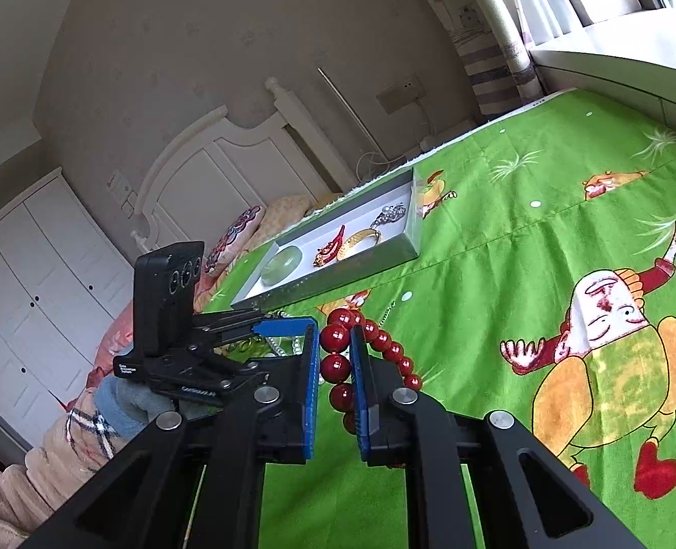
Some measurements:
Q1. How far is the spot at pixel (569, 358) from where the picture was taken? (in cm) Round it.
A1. 13 centimeters

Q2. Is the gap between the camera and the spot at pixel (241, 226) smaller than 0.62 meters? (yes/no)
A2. No

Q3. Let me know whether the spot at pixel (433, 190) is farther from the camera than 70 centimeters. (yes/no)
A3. No

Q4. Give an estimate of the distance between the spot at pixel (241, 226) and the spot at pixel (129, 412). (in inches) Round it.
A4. 43 inches

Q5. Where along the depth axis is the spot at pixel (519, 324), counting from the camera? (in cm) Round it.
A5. 17 centimeters

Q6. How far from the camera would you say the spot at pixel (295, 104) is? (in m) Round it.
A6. 1.08 meters

